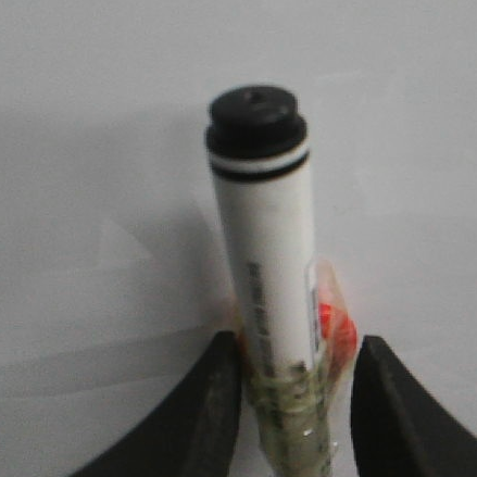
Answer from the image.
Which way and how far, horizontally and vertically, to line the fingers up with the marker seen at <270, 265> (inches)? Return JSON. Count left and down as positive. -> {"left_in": 0.2, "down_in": -1.3}
